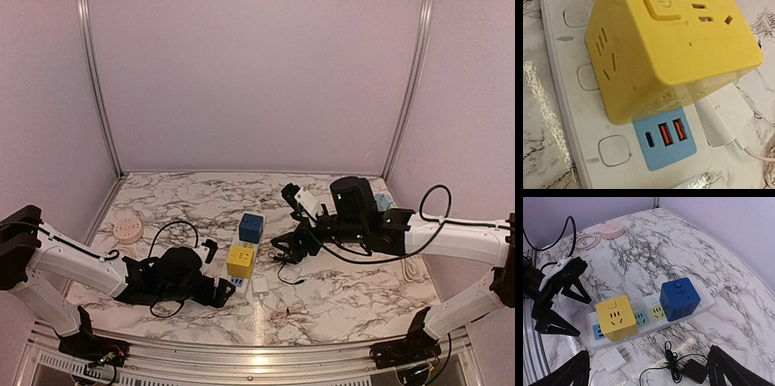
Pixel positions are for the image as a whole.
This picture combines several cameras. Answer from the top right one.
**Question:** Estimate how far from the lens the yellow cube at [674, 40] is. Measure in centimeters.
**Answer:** 7.3 cm.

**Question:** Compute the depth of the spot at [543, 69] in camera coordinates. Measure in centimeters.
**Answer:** 13.9 cm.

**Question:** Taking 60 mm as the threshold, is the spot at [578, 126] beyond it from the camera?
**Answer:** Yes.

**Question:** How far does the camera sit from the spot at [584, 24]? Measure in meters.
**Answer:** 0.129 m.

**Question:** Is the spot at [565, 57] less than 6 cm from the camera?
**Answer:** No.

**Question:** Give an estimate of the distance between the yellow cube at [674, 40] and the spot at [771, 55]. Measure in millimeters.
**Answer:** 237 mm.

